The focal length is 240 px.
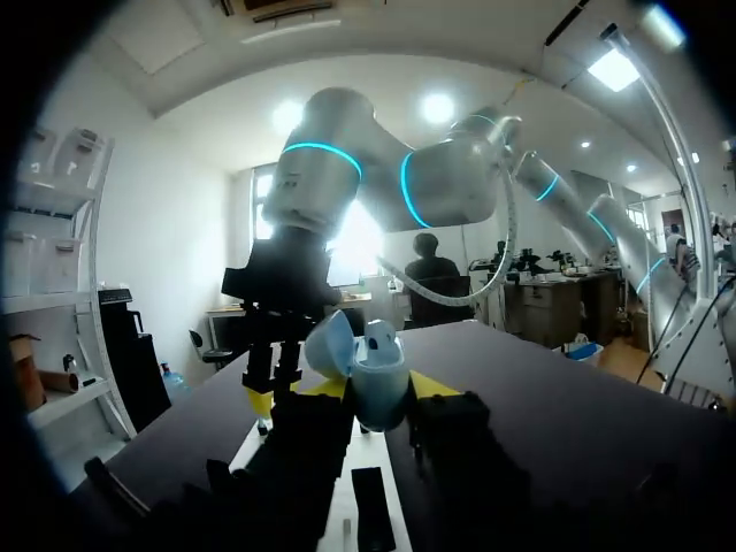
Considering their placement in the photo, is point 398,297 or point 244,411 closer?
point 244,411

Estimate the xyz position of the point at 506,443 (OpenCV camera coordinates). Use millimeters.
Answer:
(124, 158, 172)

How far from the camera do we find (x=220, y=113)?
4.868 ft

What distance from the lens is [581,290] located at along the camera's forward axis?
1279 millimetres

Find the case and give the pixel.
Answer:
(378, 370)

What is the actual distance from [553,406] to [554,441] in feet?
0.221

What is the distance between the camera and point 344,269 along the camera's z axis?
2.381 m

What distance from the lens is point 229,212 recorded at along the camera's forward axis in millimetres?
2553

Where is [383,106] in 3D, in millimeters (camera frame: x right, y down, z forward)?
(45, -1694, 1903)

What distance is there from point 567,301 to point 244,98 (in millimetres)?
3048

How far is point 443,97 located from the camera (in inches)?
69.60

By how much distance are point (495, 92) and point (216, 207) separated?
3236 mm

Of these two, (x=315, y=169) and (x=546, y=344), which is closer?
(x=315, y=169)

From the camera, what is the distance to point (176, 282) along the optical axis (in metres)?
1.592

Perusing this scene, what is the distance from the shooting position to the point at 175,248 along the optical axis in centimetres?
159.7

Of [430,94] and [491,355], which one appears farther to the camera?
[430,94]

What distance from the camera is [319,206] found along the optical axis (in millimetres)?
209

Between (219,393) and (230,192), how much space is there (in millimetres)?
3075
